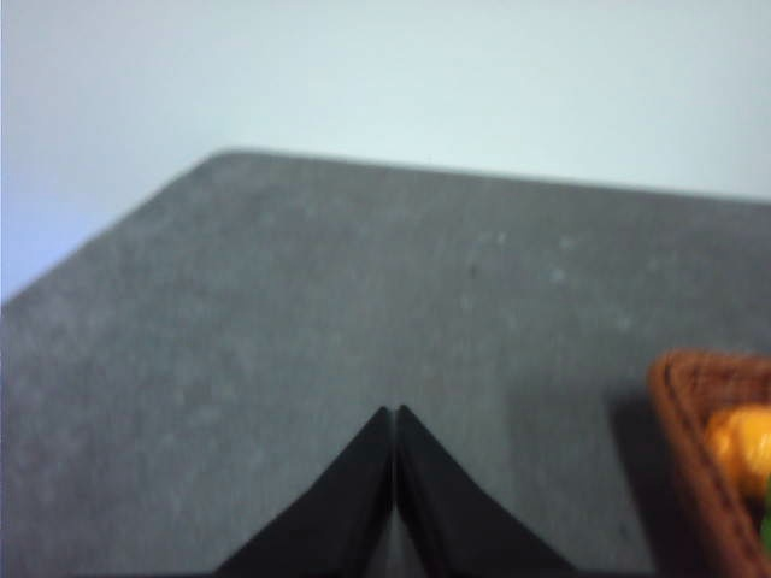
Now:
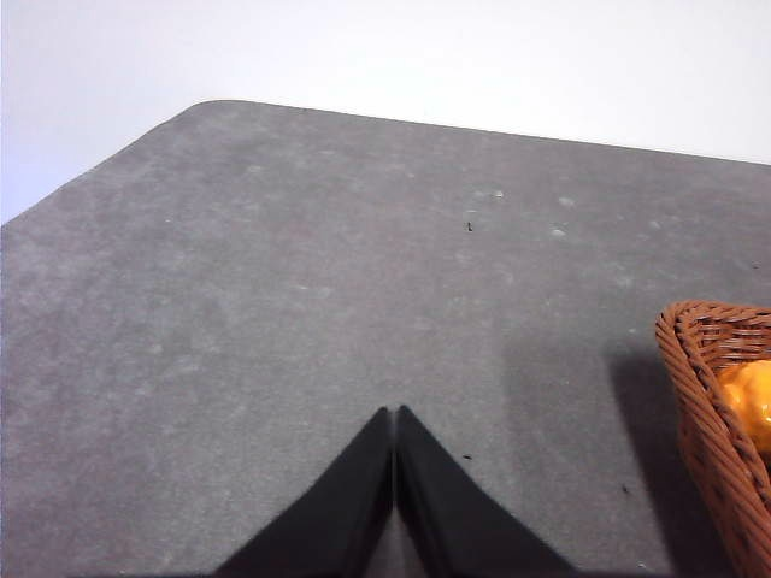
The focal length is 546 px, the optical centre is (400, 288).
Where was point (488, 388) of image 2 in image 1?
[492, 431]
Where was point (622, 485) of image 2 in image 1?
[620, 526]
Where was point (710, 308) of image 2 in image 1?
[700, 357]
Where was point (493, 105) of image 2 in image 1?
[495, 150]
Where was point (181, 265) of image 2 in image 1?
[201, 315]
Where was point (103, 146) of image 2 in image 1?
[123, 195]
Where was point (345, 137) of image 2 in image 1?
[353, 185]
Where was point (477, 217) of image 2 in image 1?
[481, 261]
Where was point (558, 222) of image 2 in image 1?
[559, 265]
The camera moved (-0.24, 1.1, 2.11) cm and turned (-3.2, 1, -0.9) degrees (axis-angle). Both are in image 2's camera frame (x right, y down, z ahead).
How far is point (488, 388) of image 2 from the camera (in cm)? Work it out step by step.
In image 1: (492, 431)
Lens distortion: small
Corrected for the turn = (492, 431) rotated by (3.2, -1, 0.9) degrees = (479, 400)
Parallax in y = 400 - 388 = 12 px
Pixels from centre = 400 - 288 = 112 px
Depth = (focal length * move down - pixels from centre * move ahead) / parallax = (546 * 1.1 - 112 * 2.11) / 12 = (600.6 - 236.32) / 12 = 364.28 / 12 = 30.4 cm
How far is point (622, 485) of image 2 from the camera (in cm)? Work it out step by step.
In image 1: (620, 526)
Lens distortion: small
Corrected for the turn = (620, 526) rotated by (3.2, -1, 0.9) degrees = (601, 492)
Parallax in x = 601 - 622 = -21 px
Pixels from centre = 601 - 400 = 201 px
Depth = (focal length * move right - pixels from centre * move ahead) / parallax = (546 * (-0.24) - 201 * 2.11) / (-21) = (-131.04 - 424.11) / (-21) = -555.15 / (-21) = 26.4 cm
